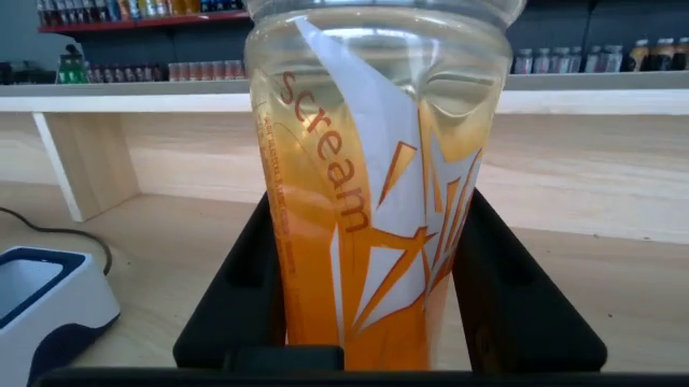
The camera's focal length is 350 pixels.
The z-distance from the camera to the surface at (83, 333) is 11 inches.
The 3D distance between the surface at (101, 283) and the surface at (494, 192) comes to 15 inches.
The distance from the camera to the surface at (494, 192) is 16 inches.
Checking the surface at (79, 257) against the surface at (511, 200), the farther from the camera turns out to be the surface at (511, 200).
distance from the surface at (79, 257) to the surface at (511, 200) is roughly 16 inches
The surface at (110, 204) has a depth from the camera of 20 inches.
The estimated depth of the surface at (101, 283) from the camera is 11 inches.
